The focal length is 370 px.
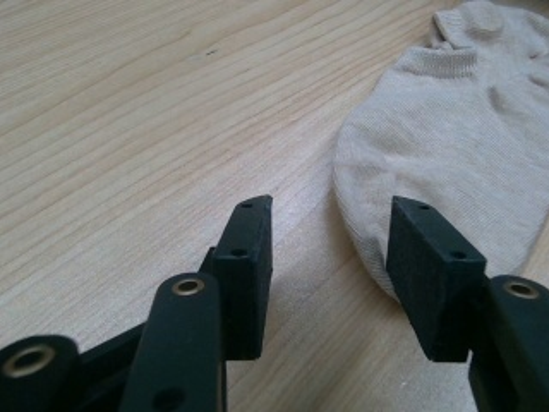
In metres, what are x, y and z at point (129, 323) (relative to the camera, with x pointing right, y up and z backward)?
(-0.042, -0.035, -0.112)

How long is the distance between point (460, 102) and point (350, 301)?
0.102m

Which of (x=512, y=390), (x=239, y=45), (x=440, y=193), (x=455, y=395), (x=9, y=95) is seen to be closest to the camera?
(x=512, y=390)

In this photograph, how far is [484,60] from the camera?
6.67 inches

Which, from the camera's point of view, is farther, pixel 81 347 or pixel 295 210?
pixel 295 210

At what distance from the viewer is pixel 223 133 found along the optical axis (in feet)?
0.506

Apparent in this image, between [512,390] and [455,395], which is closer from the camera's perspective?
[512,390]

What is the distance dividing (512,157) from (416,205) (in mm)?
80

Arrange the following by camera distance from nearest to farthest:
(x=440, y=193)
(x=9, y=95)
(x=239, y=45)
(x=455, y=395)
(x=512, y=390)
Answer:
(x=512, y=390) → (x=455, y=395) → (x=440, y=193) → (x=9, y=95) → (x=239, y=45)

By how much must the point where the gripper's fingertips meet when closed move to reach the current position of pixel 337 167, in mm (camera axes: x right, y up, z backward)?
(4, 20, -5)

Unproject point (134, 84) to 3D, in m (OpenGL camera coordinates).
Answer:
(-0.062, 0.054, -0.169)

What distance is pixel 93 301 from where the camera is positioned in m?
0.115

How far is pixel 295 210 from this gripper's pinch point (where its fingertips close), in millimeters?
24

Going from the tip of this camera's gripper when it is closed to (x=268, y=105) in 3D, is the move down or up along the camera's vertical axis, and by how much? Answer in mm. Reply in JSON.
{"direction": "up", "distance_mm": 52}

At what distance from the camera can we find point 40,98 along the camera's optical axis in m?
0.163

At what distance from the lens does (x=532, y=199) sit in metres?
0.132

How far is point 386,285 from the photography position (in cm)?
11.1

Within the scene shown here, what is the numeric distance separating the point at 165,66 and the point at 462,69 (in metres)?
0.137

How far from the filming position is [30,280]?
4.67 inches

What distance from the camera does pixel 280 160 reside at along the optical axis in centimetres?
14.7

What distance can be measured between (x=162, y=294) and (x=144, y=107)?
11.6 cm

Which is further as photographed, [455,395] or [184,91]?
[184,91]

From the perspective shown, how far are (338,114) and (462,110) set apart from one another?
52mm

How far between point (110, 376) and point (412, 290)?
63 millimetres

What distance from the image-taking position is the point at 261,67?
178 millimetres

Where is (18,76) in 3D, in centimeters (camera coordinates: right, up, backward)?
(-11.4, 5.8, -17.1)

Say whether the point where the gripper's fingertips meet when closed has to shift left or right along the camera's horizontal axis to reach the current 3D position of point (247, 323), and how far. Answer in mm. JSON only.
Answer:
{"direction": "left", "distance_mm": 21}
